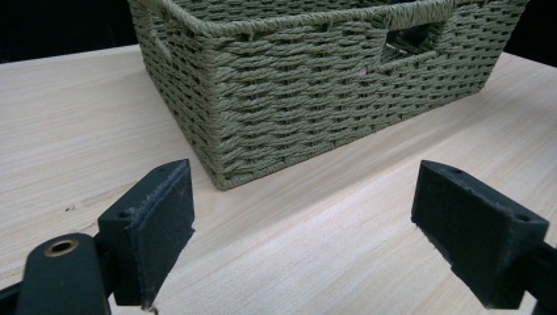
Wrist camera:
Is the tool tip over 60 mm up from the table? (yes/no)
yes
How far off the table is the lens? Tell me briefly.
The lens's height over the table is 175 mm.
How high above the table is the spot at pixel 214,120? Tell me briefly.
Relative to the table, the height of the spot at pixel 214,120 is 64 mm.
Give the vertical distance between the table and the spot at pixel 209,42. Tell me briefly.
Relative to the table, the height of the spot at pixel 209,42 is 115 mm.
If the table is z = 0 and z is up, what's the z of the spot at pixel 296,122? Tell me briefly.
Relative to the table, the height of the spot at pixel 296,122 is 44 mm.
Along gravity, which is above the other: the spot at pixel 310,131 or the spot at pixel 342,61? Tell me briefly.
The one that's higher is the spot at pixel 342,61.
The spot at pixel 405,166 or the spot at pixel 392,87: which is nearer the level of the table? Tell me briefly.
The one that's lower is the spot at pixel 405,166.
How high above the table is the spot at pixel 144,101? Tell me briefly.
The spot at pixel 144,101 is 0 mm above the table.
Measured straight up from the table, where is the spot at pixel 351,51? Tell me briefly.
The spot at pixel 351,51 is 94 mm above the table.
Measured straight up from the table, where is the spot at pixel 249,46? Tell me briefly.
Relative to the table, the height of the spot at pixel 249,46 is 109 mm.
